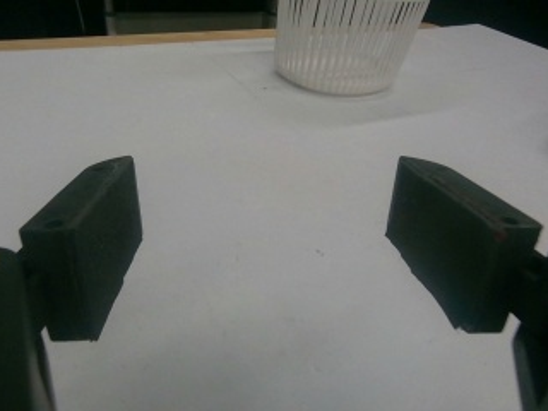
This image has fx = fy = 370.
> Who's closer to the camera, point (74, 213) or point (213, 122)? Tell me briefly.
Looks like point (74, 213).
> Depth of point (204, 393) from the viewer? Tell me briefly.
I'd estimate 13.0 centimeters.
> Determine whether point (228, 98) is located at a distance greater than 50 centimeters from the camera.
nope
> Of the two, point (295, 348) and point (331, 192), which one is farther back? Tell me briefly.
That would be point (331, 192).
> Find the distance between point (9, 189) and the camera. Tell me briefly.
Roughly 19.1 centimeters.
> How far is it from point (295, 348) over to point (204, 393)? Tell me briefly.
My estimate is 3.9 centimeters.
